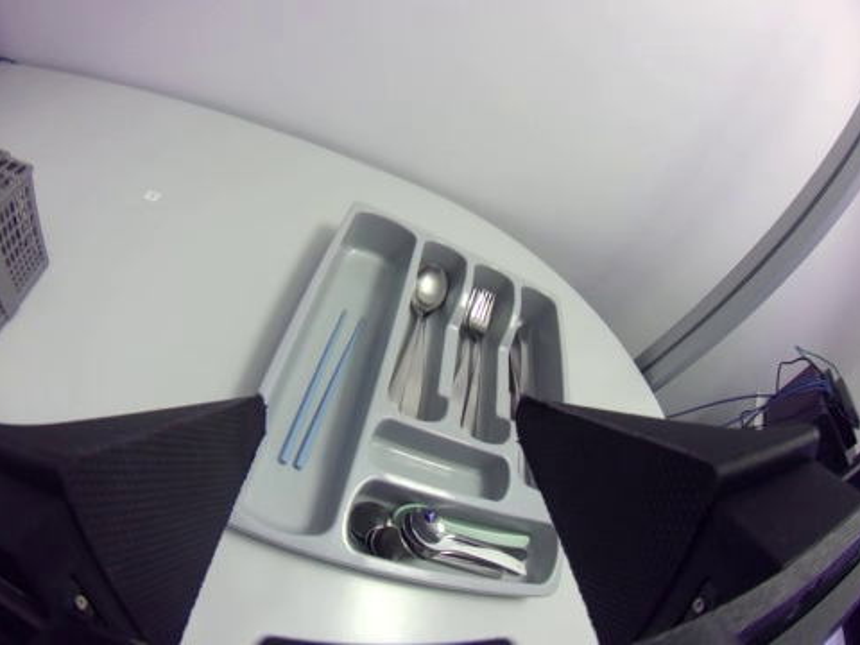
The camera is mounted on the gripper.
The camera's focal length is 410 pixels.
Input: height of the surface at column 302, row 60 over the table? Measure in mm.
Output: ~128 millimetres
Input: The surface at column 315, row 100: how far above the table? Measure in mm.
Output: ~67 millimetres
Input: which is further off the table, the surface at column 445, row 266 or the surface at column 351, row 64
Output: the surface at column 351, row 64
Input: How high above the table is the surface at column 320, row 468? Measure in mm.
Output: ~0 millimetres
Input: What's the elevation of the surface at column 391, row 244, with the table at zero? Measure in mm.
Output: ~30 millimetres
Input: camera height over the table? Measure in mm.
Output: ~314 millimetres
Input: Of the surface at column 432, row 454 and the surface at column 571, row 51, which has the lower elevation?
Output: the surface at column 432, row 454
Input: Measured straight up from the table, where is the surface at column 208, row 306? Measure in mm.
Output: ~0 millimetres
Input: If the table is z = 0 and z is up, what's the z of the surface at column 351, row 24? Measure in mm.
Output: ~210 millimetres
